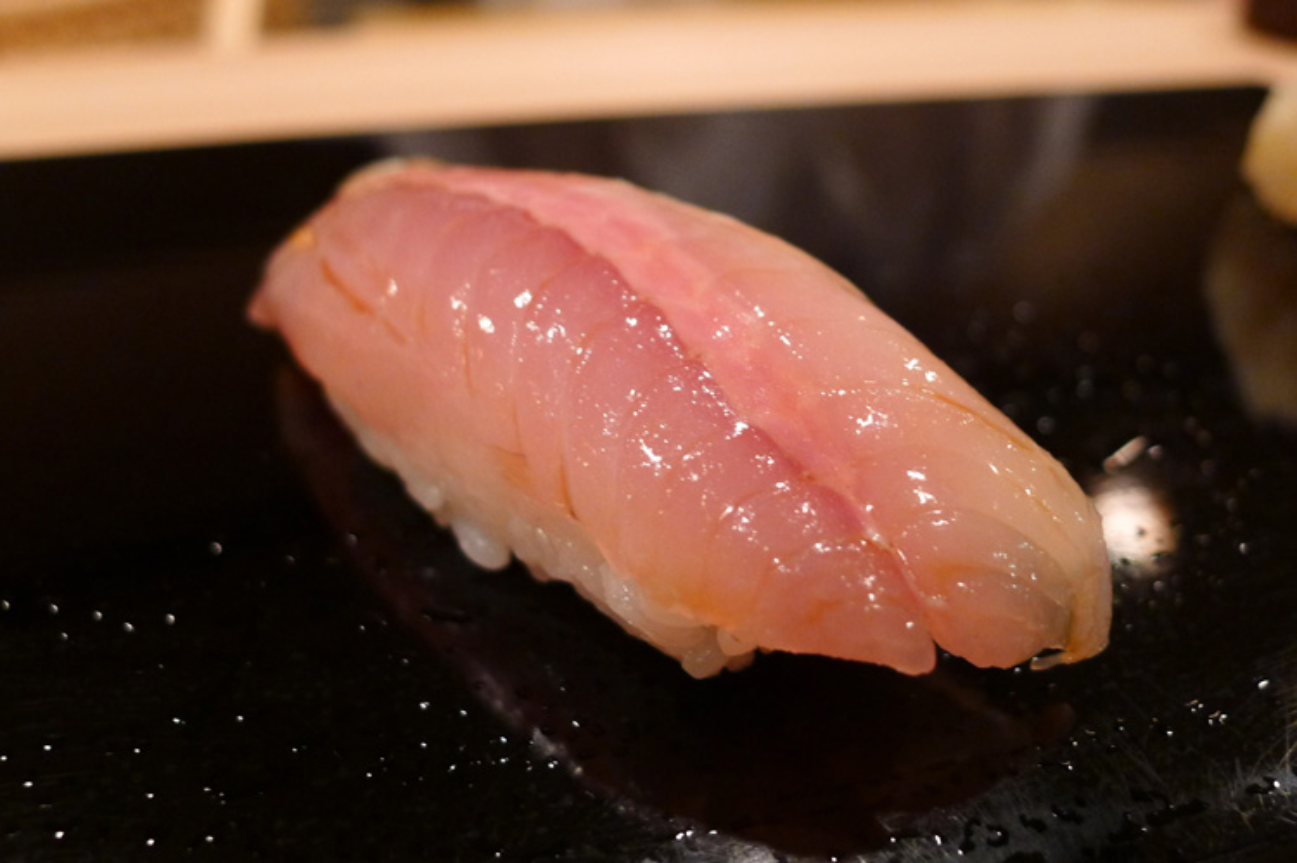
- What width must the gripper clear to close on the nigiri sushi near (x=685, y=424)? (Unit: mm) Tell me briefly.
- Width-wise, the nigiri sushi near (x=685, y=424) comes in at 30 mm.
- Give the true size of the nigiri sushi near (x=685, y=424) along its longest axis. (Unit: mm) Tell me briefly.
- The longest measurement of the nigiri sushi near (x=685, y=424) is around 67 mm.
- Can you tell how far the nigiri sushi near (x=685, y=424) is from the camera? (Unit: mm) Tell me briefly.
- The range from the camera to the nigiri sushi near (x=685, y=424) is 106 mm.
